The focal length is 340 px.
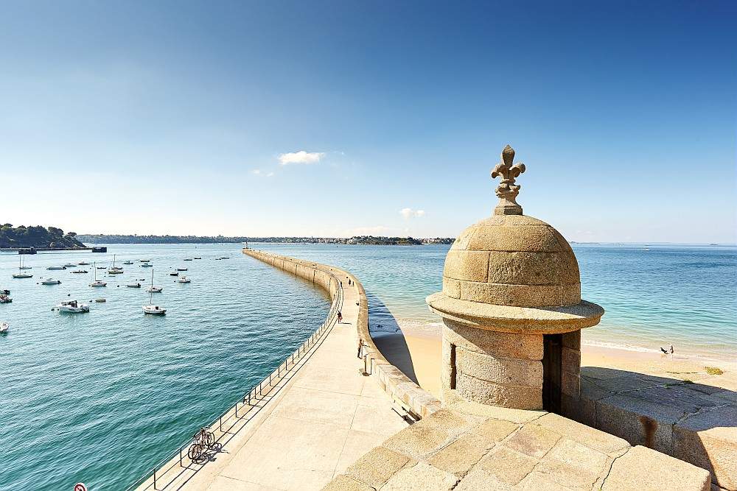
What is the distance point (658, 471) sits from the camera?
2730mm

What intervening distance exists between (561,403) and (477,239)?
2.49 meters

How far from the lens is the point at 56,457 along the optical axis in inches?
480

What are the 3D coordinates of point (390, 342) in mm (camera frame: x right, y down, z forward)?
(1610, 6966, 24125)

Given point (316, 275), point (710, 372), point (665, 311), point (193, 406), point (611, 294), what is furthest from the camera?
point (316, 275)

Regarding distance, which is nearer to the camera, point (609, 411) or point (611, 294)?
point (609, 411)

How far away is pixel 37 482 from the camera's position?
11094 mm

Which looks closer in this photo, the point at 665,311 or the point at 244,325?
the point at 244,325

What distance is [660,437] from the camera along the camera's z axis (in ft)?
11.4

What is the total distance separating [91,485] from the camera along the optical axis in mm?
10781

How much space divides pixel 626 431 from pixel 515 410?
45.7 inches

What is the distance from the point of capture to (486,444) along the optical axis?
3.28m

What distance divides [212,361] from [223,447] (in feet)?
42.6

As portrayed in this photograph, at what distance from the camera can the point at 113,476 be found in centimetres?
1107

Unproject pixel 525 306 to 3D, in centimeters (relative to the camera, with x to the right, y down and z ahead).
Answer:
(191, 74, 409)

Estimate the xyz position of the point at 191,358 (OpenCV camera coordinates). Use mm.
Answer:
(-11035, 7050, 21062)

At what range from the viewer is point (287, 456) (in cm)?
837

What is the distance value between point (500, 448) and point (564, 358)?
1.86 metres

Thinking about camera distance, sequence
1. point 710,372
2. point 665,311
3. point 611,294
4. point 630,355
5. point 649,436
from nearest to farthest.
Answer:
1. point 649,436
2. point 710,372
3. point 630,355
4. point 665,311
5. point 611,294

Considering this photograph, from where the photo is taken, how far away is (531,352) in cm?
402

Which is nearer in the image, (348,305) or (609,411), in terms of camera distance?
(609,411)

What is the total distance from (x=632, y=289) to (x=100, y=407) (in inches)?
2412

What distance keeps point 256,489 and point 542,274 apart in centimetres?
744
